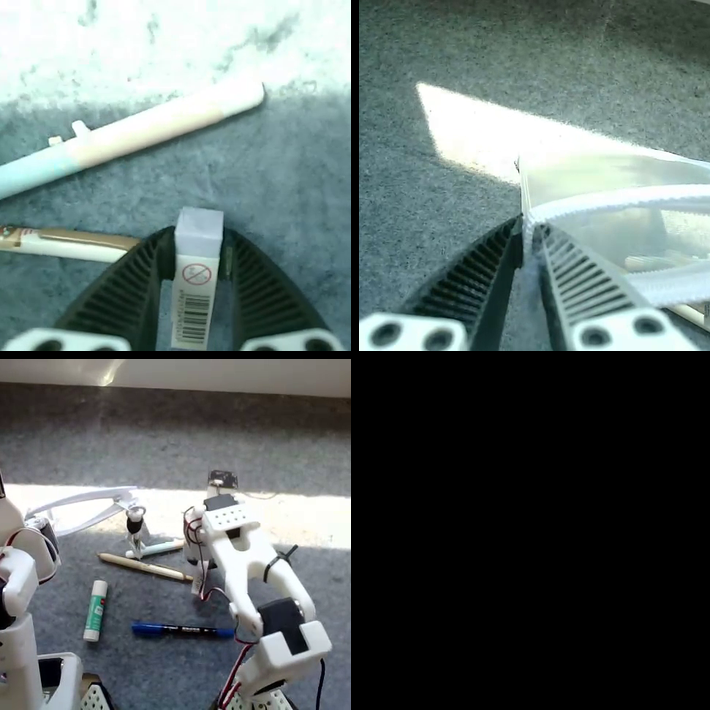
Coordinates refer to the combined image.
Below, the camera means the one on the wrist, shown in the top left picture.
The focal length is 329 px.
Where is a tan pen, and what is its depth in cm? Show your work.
Position in the image: (52, 242)
Edges: (53, 255), (56, 229)
Size in the image = sqrt((56 - 53)^2 + (255 - 229)^2) = 26 px
Physical size: about 1.1 cm
Distance from the camera = focal length * physical size / size in the image = 329 * 1.1 / 26 = 13.9 cm
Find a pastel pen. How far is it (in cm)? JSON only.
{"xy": [140, 135], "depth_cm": 11.6}
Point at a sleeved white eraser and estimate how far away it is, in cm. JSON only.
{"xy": [194, 281], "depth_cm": 12.2}
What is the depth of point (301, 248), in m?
0.144
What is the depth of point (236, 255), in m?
0.113
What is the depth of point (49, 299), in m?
0.161
